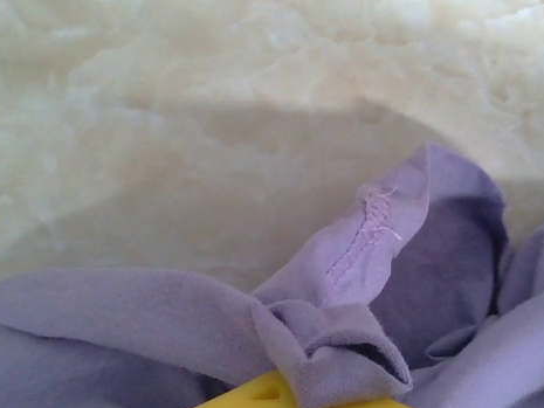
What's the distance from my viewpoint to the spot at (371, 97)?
roughly 23.2cm
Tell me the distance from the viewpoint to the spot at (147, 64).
roughly 20.4cm
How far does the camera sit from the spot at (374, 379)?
roughly 7.4cm
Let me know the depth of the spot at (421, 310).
roughly 21.1cm
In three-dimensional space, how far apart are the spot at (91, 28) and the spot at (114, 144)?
roughly 5.0cm
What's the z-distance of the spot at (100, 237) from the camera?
roughly 18.8cm
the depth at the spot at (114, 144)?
roughly 19.5cm
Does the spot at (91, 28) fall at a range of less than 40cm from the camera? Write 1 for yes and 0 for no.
1
